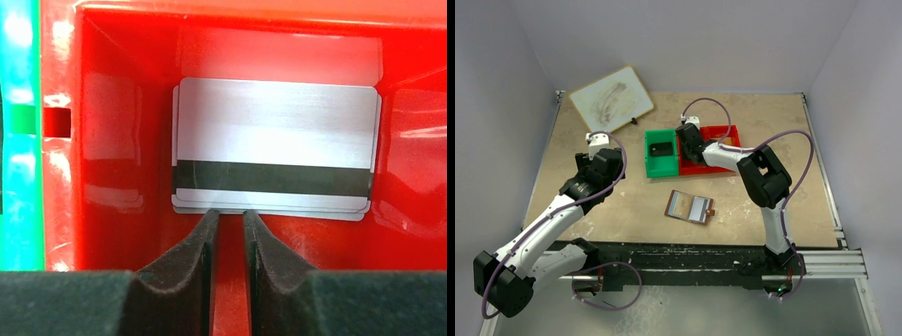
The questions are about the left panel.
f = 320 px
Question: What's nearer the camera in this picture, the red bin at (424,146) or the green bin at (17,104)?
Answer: the green bin

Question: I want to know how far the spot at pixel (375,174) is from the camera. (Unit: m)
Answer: 0.142 meters

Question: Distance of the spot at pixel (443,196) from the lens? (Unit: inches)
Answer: 4.1 inches

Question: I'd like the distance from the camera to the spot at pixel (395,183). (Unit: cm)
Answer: 13.1 centimeters

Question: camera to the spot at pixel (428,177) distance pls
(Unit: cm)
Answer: 11.2 centimeters

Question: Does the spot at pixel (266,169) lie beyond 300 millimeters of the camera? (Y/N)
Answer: N

